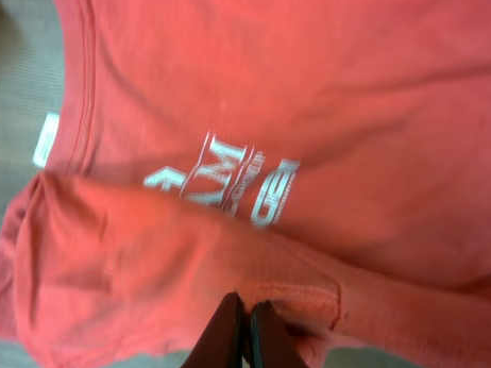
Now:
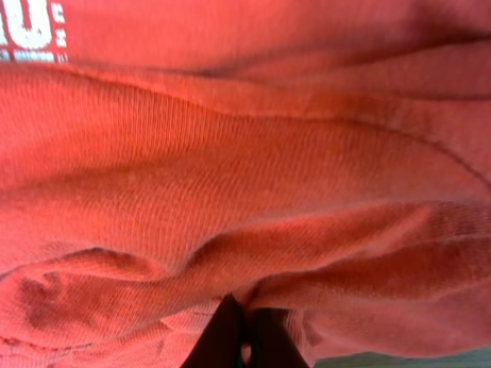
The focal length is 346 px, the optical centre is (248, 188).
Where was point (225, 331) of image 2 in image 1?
on the gripper
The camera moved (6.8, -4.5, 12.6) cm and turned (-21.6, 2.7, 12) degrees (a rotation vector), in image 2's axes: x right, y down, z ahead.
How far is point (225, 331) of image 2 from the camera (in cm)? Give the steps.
Same point in image 1: it moves with the camera, so can't triangulate
Depth by eye ≈ 7.1 cm
